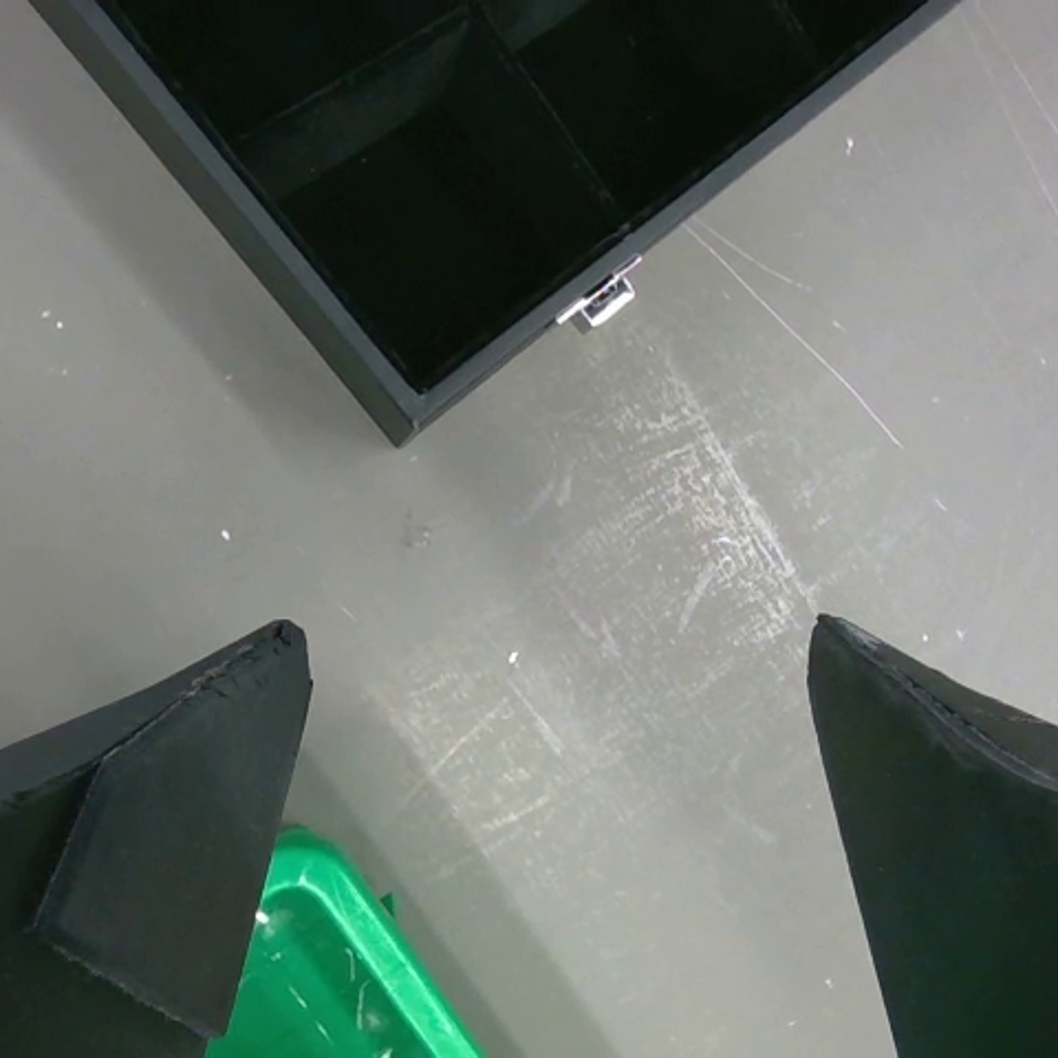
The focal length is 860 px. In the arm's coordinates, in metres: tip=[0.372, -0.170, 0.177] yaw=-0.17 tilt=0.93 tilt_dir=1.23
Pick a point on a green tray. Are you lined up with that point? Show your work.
Green tray: at (333, 986)
Spot straight below the gripper: (460, 605)
Error right in the image ≈ -0.042 m
Error up in the image ≈ -0.131 m
Image right, in the arm's axes = (cos(yaw), sin(yaw)) = (cos(-0.17), sin(-0.17)) = (0.986, -0.169)
Image up, in the arm's axes = (-sin(yaw), cos(yaw)) = (0.169, 0.986)
Move = error right × image right + error up × image up = -0.042 × (0.986, -0.169) + (-0.131) × (0.169, 0.986) = (-0.064, -0.122) m
Goal = tip + move = (0.372, -0.170) + (-0.064, -0.122) = (0.308, -0.292) m
Length of the move = √((-0.064)² + (-0.122)²) = 0.138 m
Lined up (within 0.02 m)? 0.138 ≥ 0.02, so no
